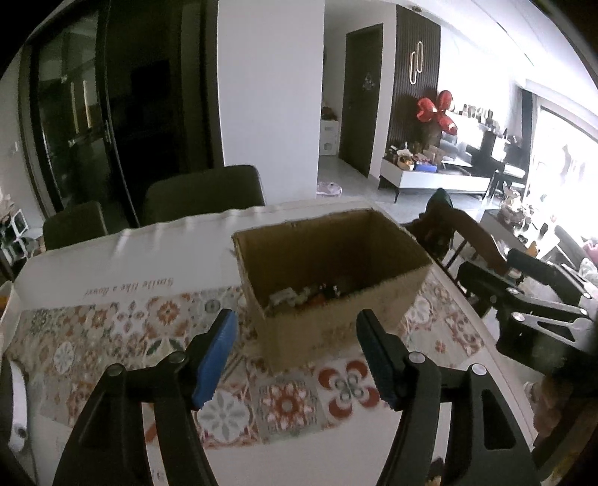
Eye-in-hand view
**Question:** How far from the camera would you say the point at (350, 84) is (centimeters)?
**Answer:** 251.1 cm

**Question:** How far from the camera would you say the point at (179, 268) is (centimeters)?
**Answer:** 45.4 cm

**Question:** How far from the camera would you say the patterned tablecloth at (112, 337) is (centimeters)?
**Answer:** 30.7 cm

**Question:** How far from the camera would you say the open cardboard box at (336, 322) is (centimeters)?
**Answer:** 24.4 cm

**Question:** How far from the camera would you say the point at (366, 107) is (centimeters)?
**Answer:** 238.4 cm

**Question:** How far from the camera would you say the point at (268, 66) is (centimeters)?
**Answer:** 92.1 cm

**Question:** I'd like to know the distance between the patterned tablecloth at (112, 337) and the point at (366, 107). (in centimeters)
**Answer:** 313.7 cm

